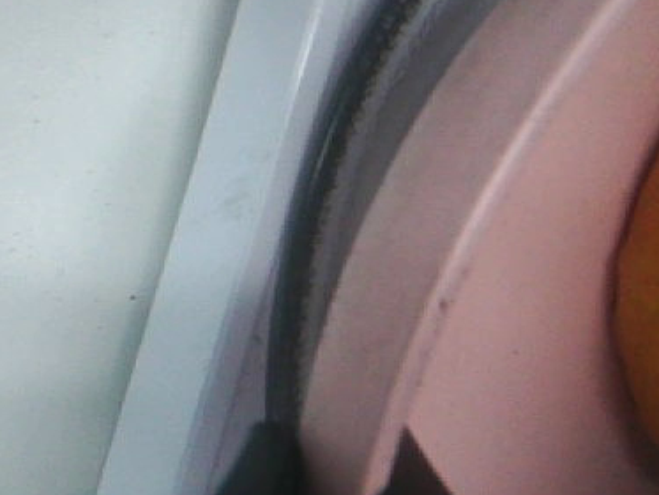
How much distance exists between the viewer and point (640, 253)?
0.15 metres

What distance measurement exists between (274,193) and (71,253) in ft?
0.15

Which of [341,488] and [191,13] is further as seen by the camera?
[191,13]

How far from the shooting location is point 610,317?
15.2 cm

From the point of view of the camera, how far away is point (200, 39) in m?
0.19

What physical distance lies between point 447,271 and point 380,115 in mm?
94

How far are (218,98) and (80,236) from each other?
4.1 centimetres

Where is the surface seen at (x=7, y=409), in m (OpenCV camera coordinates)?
(-0.066, 0.033, 0.181)

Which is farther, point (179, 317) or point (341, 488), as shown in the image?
point (179, 317)

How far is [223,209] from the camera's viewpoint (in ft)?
0.59

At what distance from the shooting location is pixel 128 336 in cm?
19.8

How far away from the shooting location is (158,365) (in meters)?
0.19

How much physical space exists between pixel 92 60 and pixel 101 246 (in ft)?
0.13

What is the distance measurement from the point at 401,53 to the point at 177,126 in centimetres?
5.4

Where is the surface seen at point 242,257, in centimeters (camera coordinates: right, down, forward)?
(-1.7, 0.2, 17.1)

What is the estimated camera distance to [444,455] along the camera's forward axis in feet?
0.43

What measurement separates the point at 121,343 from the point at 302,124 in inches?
2.63

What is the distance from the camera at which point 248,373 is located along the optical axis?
0.580ft

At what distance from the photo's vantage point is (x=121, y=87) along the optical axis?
7.23 inches

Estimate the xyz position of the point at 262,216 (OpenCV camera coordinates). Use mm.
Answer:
(-13, -6, 170)

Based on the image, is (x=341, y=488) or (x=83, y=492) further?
(x=83, y=492)
